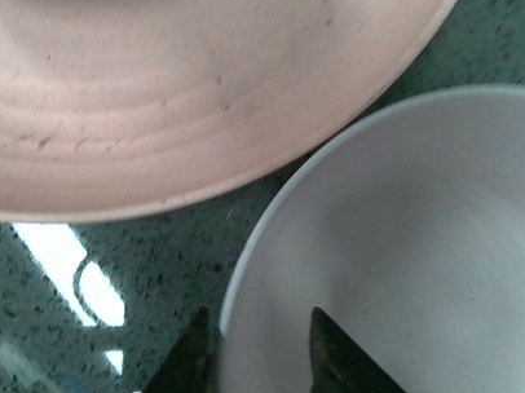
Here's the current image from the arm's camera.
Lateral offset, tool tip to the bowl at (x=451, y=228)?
Right 63mm.
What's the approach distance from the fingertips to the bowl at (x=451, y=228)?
49mm.
